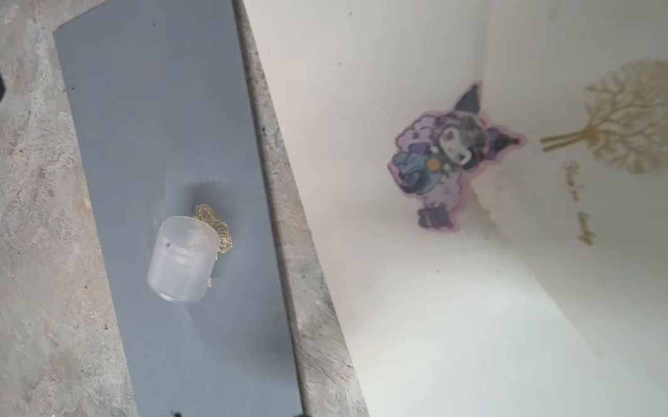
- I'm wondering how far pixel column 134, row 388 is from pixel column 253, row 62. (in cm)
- The vector from pixel column 253, row 62 to pixel column 134, row 388 has a length of 18.0 centimetres.
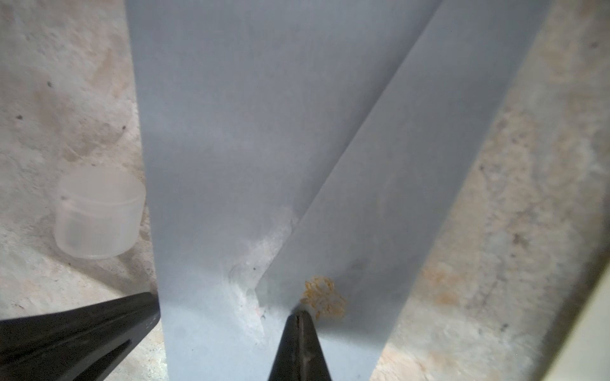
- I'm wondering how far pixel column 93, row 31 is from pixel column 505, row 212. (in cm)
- The vector from pixel column 505, row 212 to pixel column 93, row 31 has a length of 14.7 centimetres.
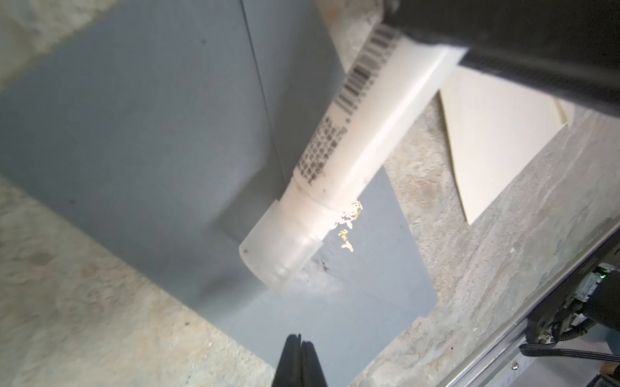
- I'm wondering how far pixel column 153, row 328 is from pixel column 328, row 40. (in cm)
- The vector from pixel column 328, row 40 to pixel column 153, row 328 has a length of 13.3 centimetres.
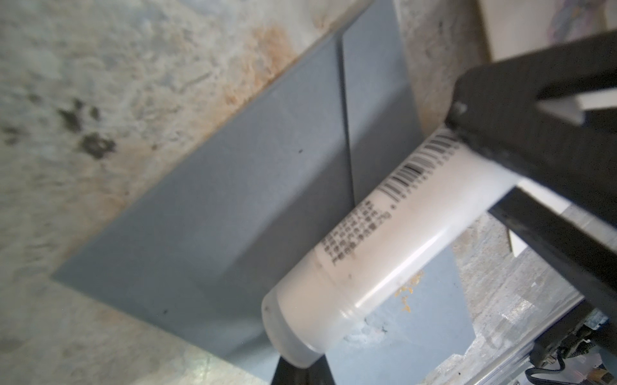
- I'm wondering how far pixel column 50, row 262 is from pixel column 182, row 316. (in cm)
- The vector from pixel column 182, row 316 to pixel column 50, row 262 has a length of 3.8 centimetres.
